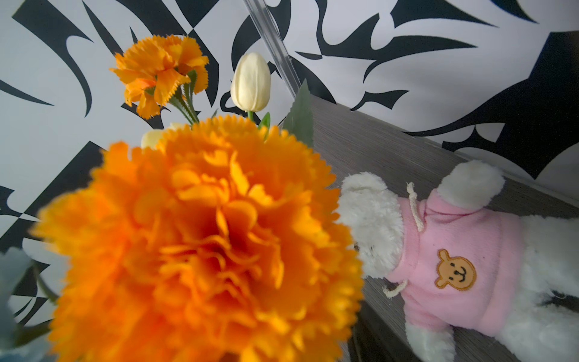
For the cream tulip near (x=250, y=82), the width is 0.033 m.
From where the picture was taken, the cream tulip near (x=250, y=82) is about 0.170 m away.
